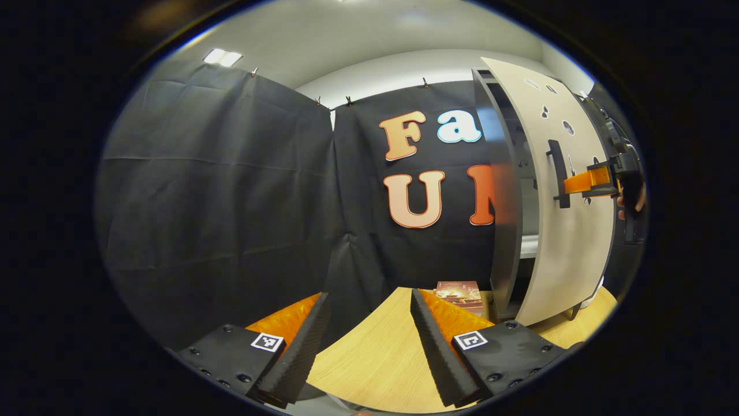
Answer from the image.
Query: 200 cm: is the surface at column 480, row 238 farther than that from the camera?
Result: No.
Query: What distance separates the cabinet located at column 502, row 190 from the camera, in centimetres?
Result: The cabinet located at column 502, row 190 sits about 48.8 cm away.
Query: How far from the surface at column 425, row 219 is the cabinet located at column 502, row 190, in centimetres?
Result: Estimated: 45.7 cm.
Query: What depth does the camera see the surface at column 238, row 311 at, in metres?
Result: About 0.458 m.
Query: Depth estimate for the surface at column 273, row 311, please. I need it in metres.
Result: It's roughly 0.594 m from the lens.
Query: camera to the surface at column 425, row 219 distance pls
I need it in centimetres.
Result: About 90.1 cm.
